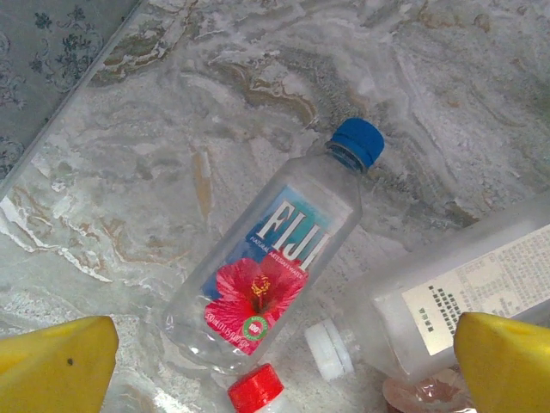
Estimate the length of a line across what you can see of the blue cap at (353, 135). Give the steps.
Physical size ~ 2.9 cm
Opposite edges: (339, 127), (380, 152)
Size in the image = sqrt((380 - 339)**2 + (152 - 127)**2) = 48 px
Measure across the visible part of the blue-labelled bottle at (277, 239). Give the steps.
Physical size ~ 5.3 cm
Opposite edges: (242, 214), (321, 271)
Size in the image = sqrt((321 - 242)**2 + (271 - 214)**2) = 97 px
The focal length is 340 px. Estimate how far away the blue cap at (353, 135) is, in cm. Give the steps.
Depth = focal length * physical size / size in the image = 340 * 2.9 / 48 = 20.5 cm
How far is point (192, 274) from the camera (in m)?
0.18
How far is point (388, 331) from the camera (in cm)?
17.1
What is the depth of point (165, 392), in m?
0.21
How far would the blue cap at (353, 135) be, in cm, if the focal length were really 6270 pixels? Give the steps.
Depth = focal length * physical size / size in the image = 6270 * 2.9 / 48 = 378.8 cm
